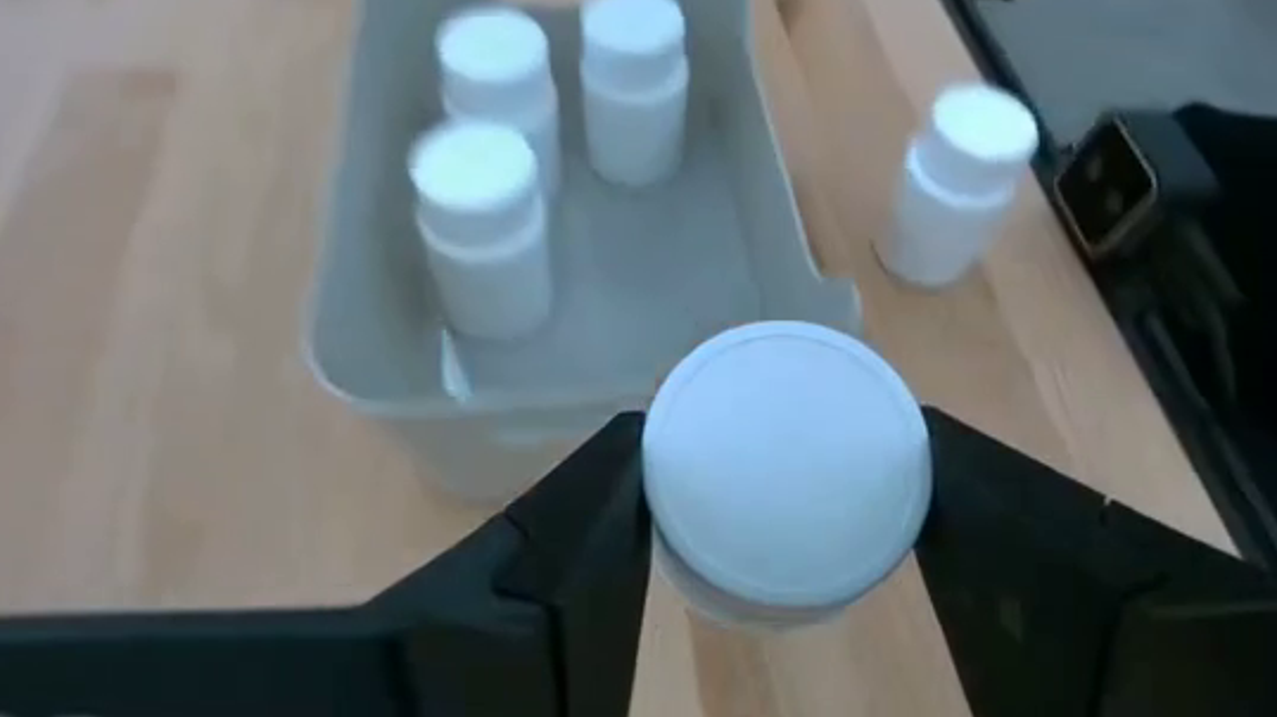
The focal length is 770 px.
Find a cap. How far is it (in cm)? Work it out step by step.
Pixel: (784, 445)
Edge pixels: (786, 324), (786, 620)
Apparent span = 620 − 324 = 296 px
Real span ≈ 3.6 cm
Depth = focal length × real span / apparent span = 770 × 3.6 / 296 = 9.4 cm
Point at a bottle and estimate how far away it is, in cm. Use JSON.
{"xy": [974, 141], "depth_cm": 24.8}
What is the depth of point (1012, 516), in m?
0.072
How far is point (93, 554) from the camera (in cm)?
22.4
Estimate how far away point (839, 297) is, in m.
0.211
